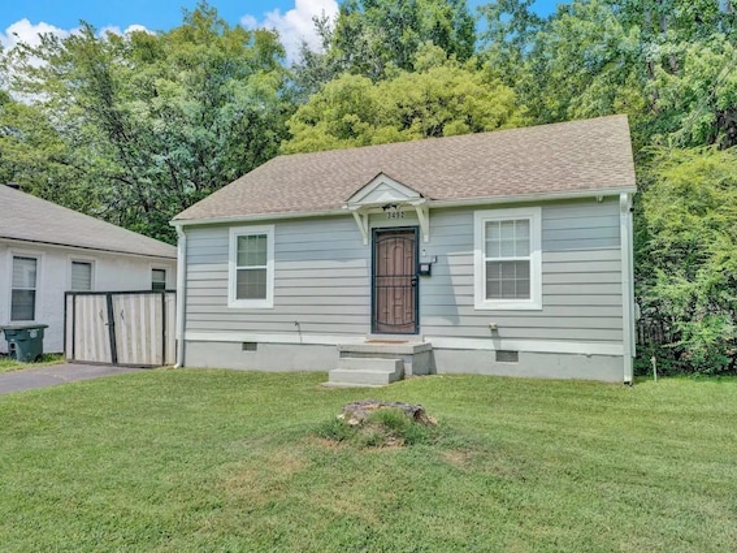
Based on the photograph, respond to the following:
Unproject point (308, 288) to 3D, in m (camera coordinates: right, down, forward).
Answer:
(-1.06, 0.21, 9.47)

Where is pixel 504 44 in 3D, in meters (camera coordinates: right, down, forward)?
(5.40, -9.14, 20.95)

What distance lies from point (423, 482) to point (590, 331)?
4.96 metres

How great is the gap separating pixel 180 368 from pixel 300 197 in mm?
3889

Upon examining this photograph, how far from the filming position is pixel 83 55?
19595 mm

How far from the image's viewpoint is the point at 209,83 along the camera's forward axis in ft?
63.7

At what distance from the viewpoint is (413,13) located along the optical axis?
23.8 metres

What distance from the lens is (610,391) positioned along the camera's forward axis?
6755mm

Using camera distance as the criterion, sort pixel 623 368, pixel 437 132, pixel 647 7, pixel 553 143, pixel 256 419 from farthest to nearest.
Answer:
pixel 437 132
pixel 647 7
pixel 553 143
pixel 623 368
pixel 256 419

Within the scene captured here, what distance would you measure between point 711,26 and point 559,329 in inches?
440

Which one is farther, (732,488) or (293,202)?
(293,202)

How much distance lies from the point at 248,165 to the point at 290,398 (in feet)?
49.1

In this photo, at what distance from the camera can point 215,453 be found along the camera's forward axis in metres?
4.23

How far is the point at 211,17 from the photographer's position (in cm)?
2295

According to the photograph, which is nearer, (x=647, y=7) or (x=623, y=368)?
(x=623, y=368)

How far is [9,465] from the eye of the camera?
414 cm

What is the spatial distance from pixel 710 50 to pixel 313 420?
12934mm

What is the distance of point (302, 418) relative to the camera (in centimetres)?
536

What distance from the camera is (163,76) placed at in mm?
19799

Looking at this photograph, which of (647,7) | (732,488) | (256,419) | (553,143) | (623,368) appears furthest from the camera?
(647,7)

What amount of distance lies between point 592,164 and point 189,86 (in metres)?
15.3

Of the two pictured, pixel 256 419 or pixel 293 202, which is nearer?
pixel 256 419

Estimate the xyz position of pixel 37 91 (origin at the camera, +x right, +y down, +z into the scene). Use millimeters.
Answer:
(-12676, -7062, 20788)
